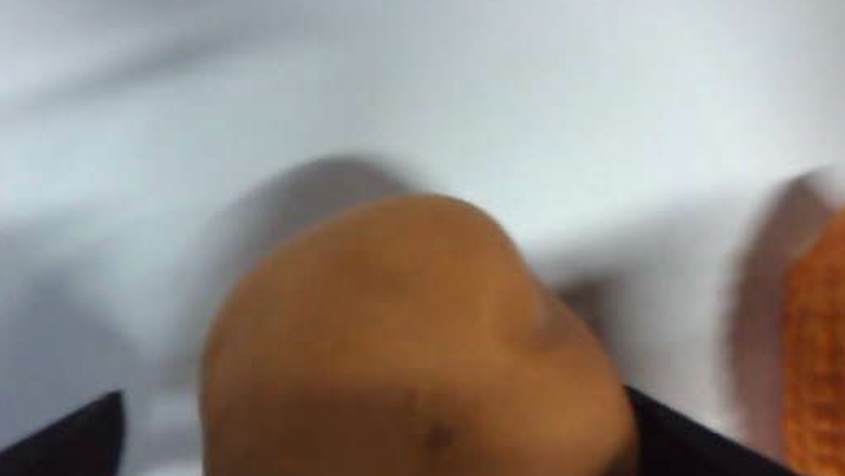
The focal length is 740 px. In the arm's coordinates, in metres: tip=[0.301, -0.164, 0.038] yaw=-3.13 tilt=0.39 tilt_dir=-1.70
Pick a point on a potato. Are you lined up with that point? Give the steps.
Potato: pixel (419, 427)
Spot straight below the gripper: (368, 414)
Offset right in the image ≈ 0.004 m
Offset up in the image ≈ 0.006 m
Image right, in the arm's axes = (cos(yaw), sin(yaw)) = (cos(-3.13), sin(-3.13)) = (-1.000, -0.012)
Image up, in the arm's axes = (-sin(yaw), cos(yaw)) = (0.012, -1.000)
Move = offset right · image right + offset up · image up = 0.004 · (-1.000, -0.012) + 0.006 · (0.012, -1.000) = (-0.004, -0.006) m
Goal = tip + move = (0.301, -0.164) + (-0.004, -0.006) = (0.297, -0.170) m
Distance to move = √((-0.004)² + (-0.006)²) = 0.007 m
Lined up (within 0.02 m)? 0.007 < 0.02, so yes
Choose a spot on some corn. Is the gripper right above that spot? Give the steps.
Corn: pixel (831, 316)
Spot straight below the gripper: (368, 414)
Offset right in the image ≈ 0.087 m
Offset up in the image ≈ 0.017 m
Image right, in the arm's axes = (cos(yaw), sin(yaw)) = (cos(-3.13), sin(-3.13)) = (-1.000, -0.012)
Image up, in the arm's axes = (-sin(yaw), cos(yaw)) = (0.012, -1.000)
Move = offset right · image right + offset up · image up = 0.087 · (-1.000, -0.012) + 0.017 · (0.012, -1.000) = (-0.087, -0.018) m
Goal = tip + move = (0.301, -0.164) + (-0.087, -0.018) = (0.214, -0.182) m
Distance to move = √((-0.087)² + (-0.018)²) = 0.089 m
Lined up (within 0.02 m)? 0.089 ≥ 0.02, so no
